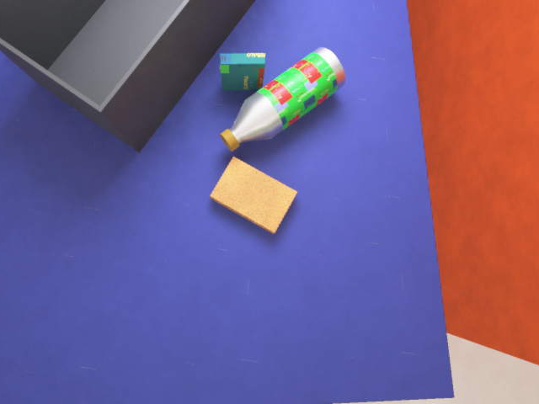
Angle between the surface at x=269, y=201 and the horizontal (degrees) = 0 deg
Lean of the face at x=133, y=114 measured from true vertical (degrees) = 0 deg
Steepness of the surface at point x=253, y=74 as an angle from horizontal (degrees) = 90 deg
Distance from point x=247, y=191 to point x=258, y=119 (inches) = 4.0 inches
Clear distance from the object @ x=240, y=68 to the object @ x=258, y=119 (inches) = 0.4 inches
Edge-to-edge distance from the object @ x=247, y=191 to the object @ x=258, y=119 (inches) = 0.3 inches
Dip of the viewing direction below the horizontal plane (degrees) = 80 deg
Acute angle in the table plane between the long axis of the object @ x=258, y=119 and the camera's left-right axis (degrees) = 38 deg
